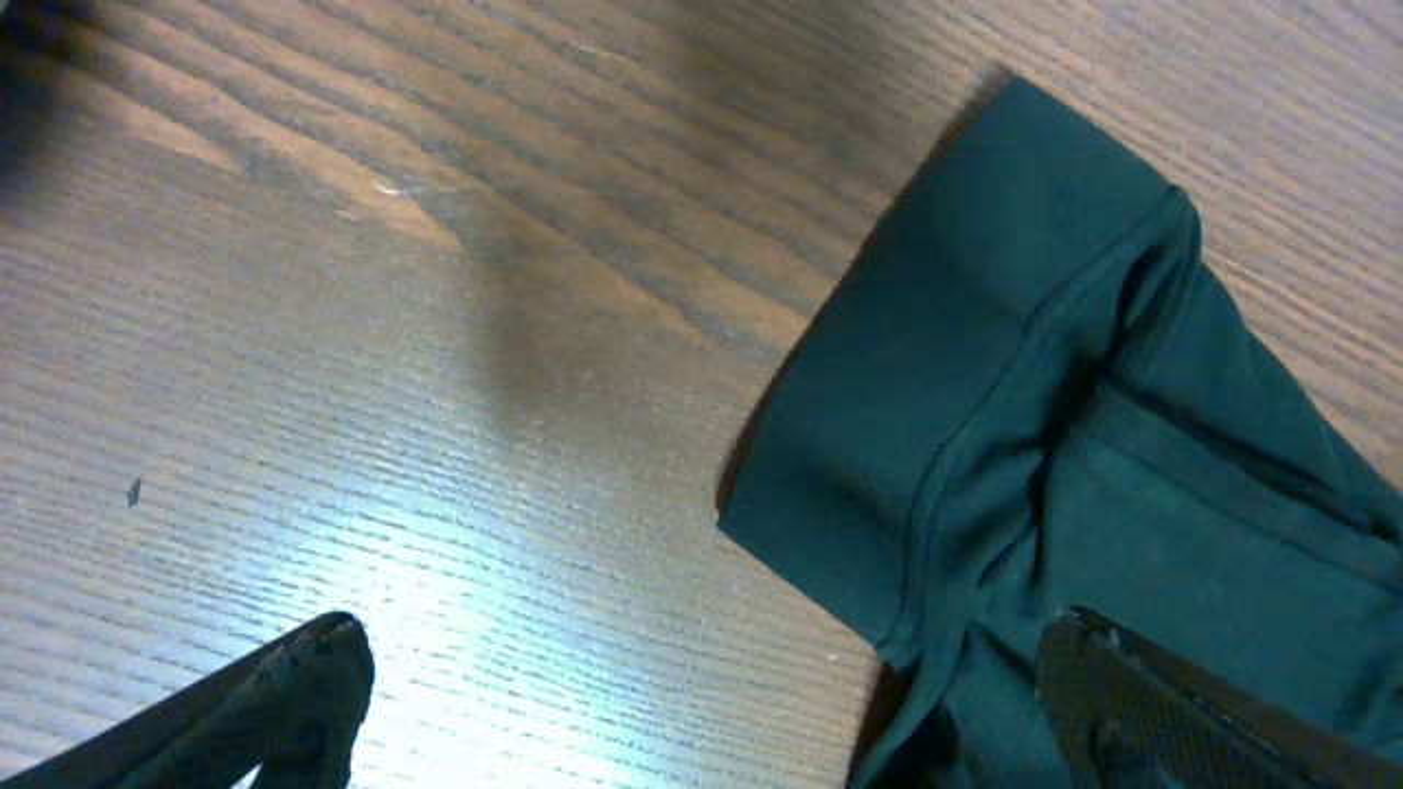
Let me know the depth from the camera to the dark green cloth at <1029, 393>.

Roughly 24.2 centimeters.

